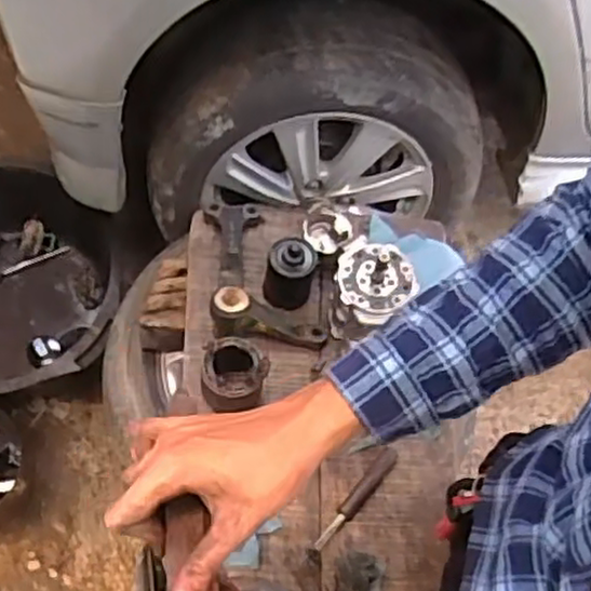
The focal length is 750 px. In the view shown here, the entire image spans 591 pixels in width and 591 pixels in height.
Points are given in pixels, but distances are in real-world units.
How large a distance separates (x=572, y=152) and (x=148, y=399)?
787 millimetres

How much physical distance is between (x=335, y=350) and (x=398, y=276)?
0.405 feet

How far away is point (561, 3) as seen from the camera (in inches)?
45.39

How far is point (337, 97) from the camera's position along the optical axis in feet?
3.883

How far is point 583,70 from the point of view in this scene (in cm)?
120.8

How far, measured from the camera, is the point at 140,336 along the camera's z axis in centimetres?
109.4

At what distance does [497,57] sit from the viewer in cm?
134.7

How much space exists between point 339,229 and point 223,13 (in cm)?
38.6

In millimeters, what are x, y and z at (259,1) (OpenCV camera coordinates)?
(-53, -401, 1183)

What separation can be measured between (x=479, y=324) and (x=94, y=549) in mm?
1085

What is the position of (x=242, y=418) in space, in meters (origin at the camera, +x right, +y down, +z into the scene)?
(-0.032, 0.075, 0.440)

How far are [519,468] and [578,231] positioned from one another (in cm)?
17.3

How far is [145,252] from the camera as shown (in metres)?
1.530

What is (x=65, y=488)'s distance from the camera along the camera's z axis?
1.315 m

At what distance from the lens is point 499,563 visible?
0.467 metres

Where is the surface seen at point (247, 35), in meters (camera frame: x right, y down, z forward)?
(-0.073, -0.373, 1.232)

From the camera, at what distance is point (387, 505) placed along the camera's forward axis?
0.875 metres
